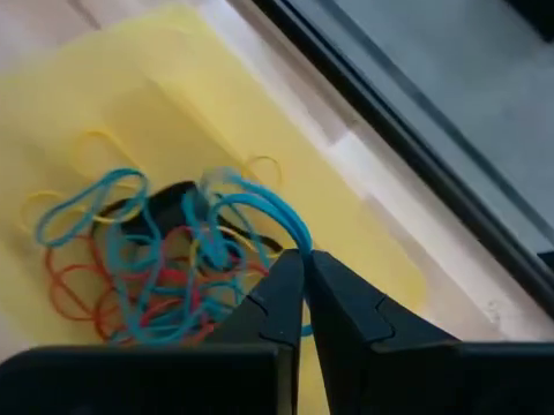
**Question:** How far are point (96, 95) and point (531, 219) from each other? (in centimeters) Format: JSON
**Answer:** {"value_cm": 188.9}

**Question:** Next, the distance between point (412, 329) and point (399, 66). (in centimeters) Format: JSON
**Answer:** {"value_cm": 187.6}

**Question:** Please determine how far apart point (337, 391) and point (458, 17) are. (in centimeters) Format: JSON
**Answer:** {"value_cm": 235.5}

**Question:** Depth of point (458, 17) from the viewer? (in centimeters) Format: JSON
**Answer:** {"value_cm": 196.8}

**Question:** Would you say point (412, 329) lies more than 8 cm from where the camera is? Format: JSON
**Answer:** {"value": false}

